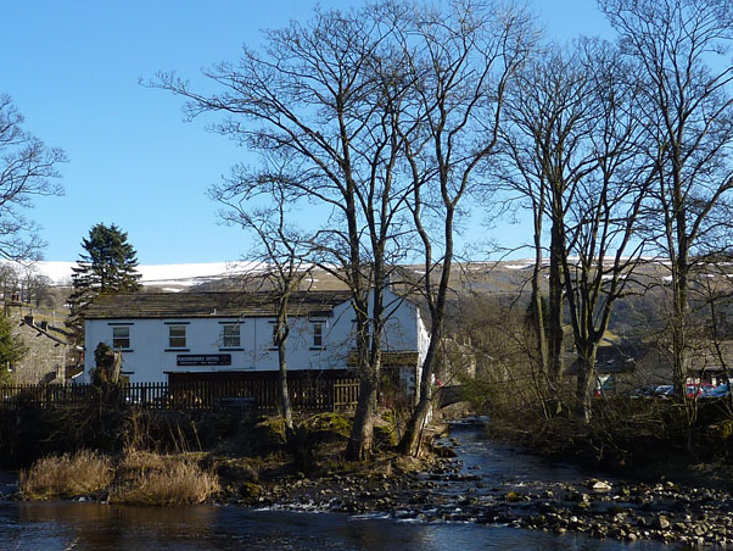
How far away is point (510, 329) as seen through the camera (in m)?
34.8

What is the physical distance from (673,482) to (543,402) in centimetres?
633

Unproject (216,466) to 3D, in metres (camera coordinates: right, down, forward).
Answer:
(-4.84, 6.14, 26.99)

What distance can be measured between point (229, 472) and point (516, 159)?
54.2 ft

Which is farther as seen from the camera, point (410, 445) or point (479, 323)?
point (479, 323)

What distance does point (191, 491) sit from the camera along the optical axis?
2271 cm

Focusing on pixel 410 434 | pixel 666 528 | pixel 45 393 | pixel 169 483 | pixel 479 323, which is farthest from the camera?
pixel 479 323

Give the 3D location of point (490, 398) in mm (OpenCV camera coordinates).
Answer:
(5887, 5837, 40218)

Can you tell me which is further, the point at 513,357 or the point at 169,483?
the point at 513,357

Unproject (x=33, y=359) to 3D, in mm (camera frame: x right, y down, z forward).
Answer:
(-24380, 6112, 61410)

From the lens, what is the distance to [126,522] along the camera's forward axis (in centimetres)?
1962

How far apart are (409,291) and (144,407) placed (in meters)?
12.1

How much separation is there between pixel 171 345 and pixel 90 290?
24.5 meters

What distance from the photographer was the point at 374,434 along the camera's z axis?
1155 inches

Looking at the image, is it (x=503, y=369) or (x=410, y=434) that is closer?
(x=410, y=434)

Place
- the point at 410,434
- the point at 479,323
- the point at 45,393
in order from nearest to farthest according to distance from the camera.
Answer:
the point at 410,434
the point at 45,393
the point at 479,323

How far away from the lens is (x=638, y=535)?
17.3 metres

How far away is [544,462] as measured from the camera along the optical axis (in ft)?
97.3

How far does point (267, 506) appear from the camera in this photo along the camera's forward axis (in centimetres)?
2247

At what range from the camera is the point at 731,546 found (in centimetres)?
1632

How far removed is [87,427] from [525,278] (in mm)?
17534

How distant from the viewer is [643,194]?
2923 centimetres

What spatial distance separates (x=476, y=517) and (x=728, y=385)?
849 centimetres
